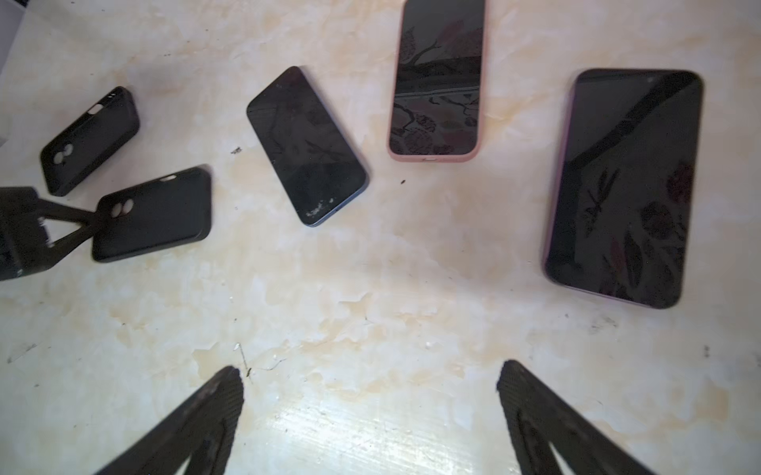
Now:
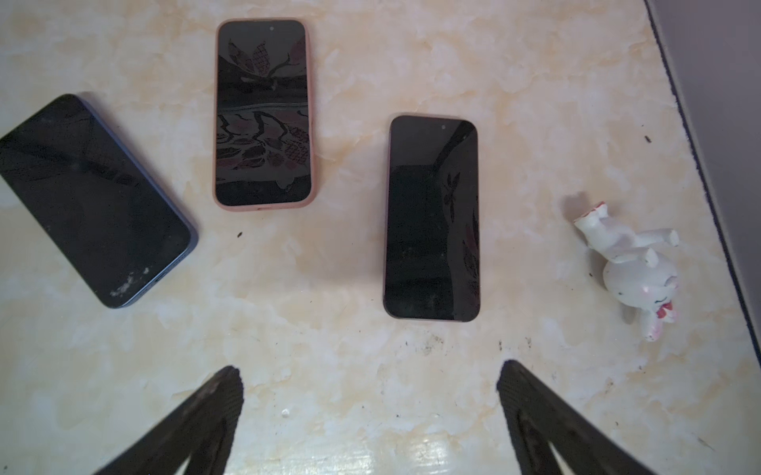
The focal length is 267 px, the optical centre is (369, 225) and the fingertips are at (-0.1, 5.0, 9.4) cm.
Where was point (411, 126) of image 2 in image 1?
[599, 82]
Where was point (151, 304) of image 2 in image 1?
[331, 228]
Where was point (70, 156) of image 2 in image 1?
[291, 112]
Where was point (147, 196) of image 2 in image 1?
[337, 144]
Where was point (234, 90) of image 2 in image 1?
[414, 73]
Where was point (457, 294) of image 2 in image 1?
[645, 275]
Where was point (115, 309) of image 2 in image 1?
[307, 226]
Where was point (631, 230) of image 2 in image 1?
out of view
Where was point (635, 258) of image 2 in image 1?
out of view
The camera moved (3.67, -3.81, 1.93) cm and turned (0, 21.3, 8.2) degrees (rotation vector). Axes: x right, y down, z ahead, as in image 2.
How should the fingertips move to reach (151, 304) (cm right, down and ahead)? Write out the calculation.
In image 1: (331, 228)
Lens distortion: small
Corrected for the turn = (331, 228) rotated by (0, -21.3, -8.2) degrees = (220, 242)
Disparity in x = 220 - 151 = 69 px
Pixels from centre = 220 - 369 = -149 px
Depth = (focal length * move right - pixels from centre * move ahead) / disparity = (267 * 3.67 - (-149) * 1.93) / 69 = (979.89 - (-287.57)) / 69 = 1267.46 / 69 = 18.4 cm
Right of the camera: about -15.0 cm
Down from the camera: about 5.2 cm
Offset = (right, down, depth) - fingertips = (-15.0, 5.2, 18.4) - (-0.1, 5.0, 9.4) = (-14.9, 0.2, 9.0) cm
If I closed now, would that point be between the fingertips? no
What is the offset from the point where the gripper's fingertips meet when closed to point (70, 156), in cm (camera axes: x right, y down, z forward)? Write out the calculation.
In image 1: (291, 112)
Lens distortion: small
Corrected for the turn = (291, 112) rotated by (0, -21.3, -8.2) degrees = (143, 110)
Disparity in x = 143 - 70 = 73 px
Pixels from centre = 143 - 369 = -226 px
Depth = (focal length * move right - pixels from centre * move ahead) / disparity = (267 * 3.67 - (-226) * 1.93) / 73 = (979.89 - (-436.18)) / 73 = 1416.07 / 73 = 19.4 cm
Right of the camera: about -21.8 cm
Down from the camera: about -4.7 cm
Offset = (right, down, depth) - fingertips = (-21.8, -4.7, 19.4) - (-0.1, 5.0, 9.4) = (-21.7, -9.7, 10.0) cm
If I closed now, would that point be between the fingertips? no
